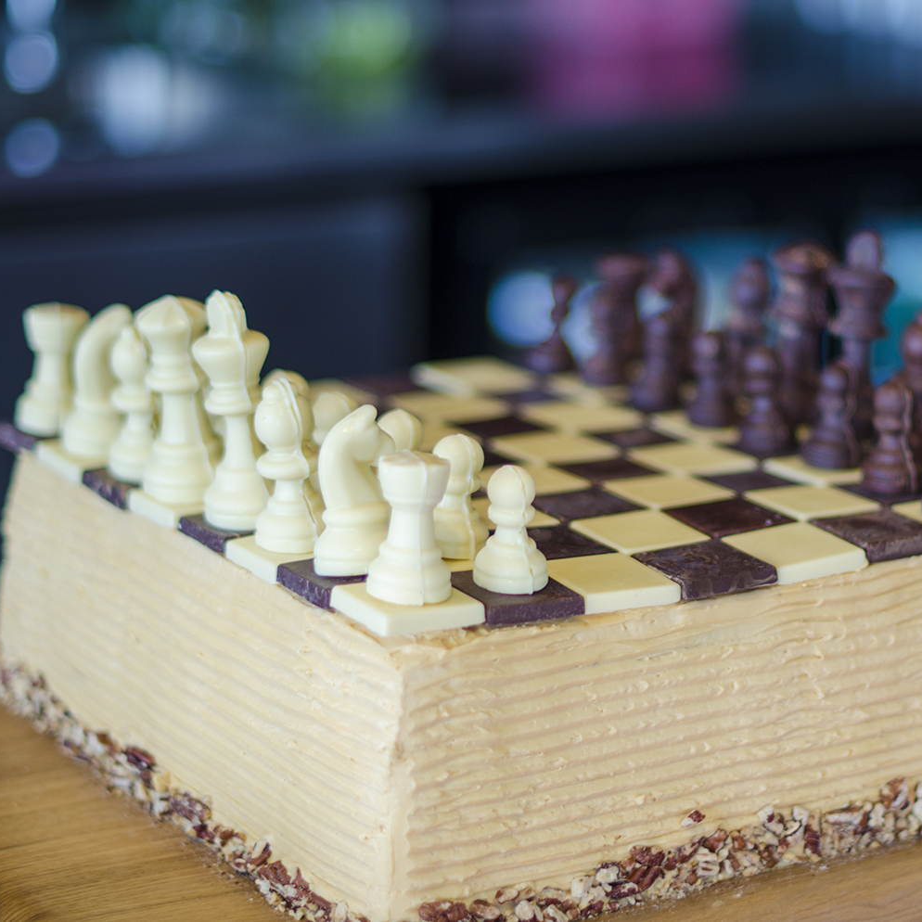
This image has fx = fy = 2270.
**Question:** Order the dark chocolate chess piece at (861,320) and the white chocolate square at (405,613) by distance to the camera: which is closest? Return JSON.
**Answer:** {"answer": "white chocolate square"}

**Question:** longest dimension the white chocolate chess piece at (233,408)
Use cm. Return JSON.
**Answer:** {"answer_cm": 7.3}

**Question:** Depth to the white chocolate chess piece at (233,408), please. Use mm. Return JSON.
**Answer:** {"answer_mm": 705}

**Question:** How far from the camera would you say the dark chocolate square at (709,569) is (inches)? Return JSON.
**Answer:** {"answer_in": 26.4}

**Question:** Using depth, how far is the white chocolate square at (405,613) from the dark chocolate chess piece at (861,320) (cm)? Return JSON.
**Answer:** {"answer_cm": 24.5}

